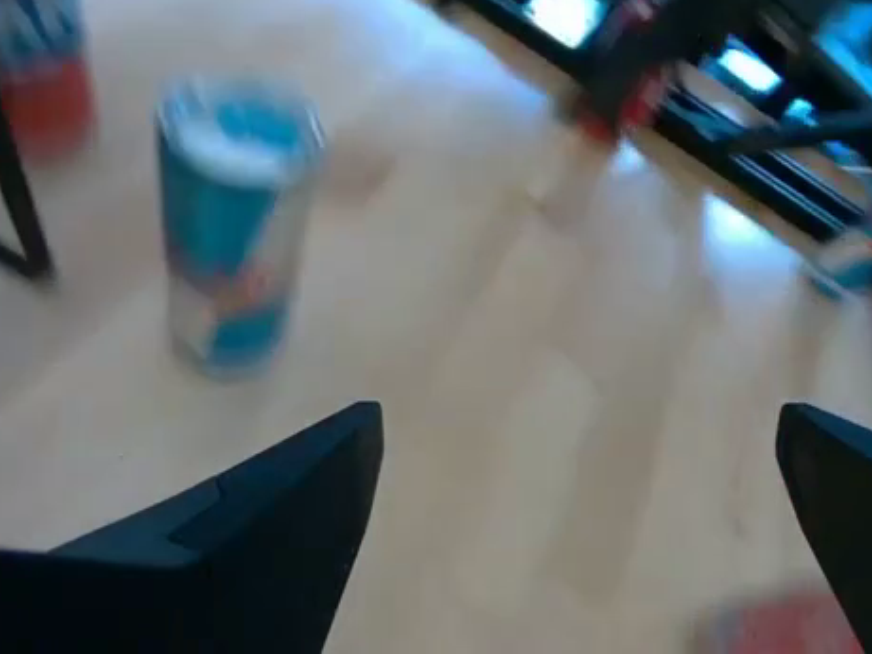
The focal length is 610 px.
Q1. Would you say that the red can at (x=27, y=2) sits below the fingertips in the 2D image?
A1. no

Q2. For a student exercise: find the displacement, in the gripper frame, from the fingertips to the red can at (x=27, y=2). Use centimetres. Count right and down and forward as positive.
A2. (-21.2, -9.3, +17.9)

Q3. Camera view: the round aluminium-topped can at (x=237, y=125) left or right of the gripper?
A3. left

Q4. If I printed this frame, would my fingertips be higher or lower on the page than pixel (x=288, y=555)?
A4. higher

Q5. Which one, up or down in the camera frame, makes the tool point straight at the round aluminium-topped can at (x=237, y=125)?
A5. up

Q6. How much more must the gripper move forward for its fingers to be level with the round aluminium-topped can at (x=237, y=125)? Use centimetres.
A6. 11.5

